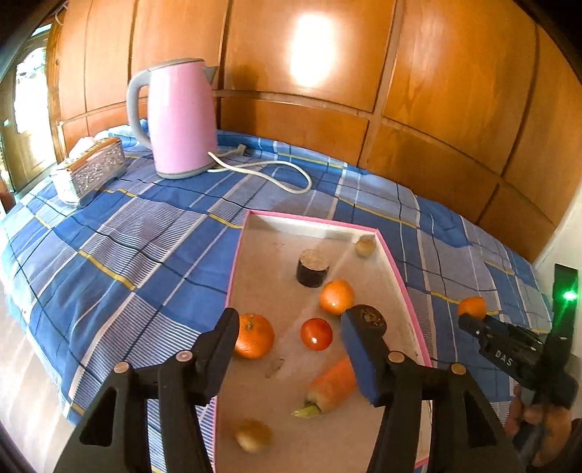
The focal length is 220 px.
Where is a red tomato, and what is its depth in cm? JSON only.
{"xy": [315, 333], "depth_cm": 18.2}
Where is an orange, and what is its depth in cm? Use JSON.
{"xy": [255, 336], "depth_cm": 16.0}
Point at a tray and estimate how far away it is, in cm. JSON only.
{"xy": [392, 268], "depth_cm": 25.1}
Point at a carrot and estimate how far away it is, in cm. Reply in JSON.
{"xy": [329, 388], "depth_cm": 14.1}
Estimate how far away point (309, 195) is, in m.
0.384
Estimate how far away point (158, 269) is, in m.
0.230
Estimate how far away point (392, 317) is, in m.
0.229
